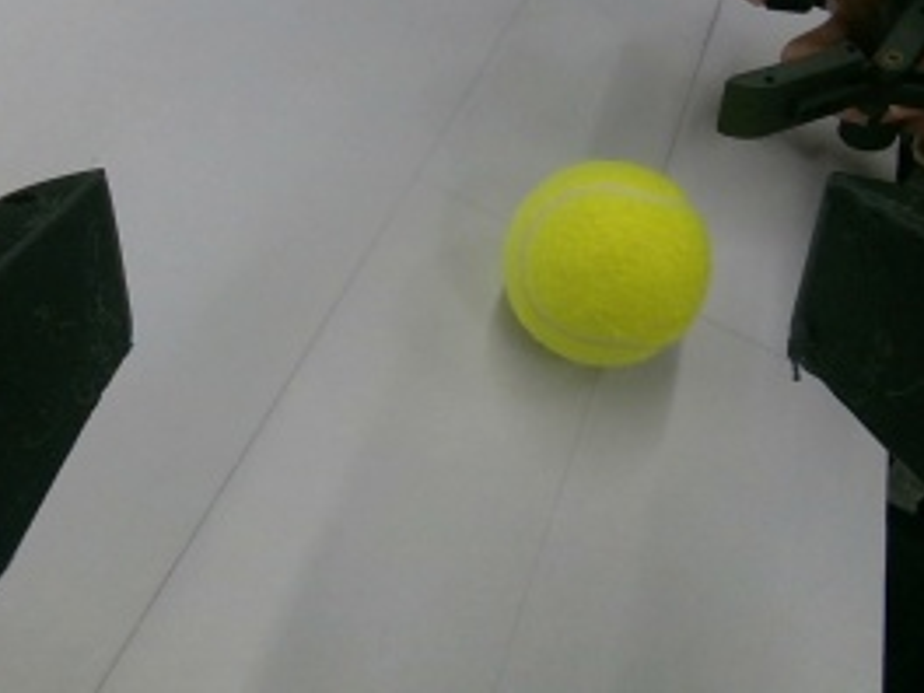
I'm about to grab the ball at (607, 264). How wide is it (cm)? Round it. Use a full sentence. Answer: The real width of the ball at (607, 264) is roughly 6 centimeters.
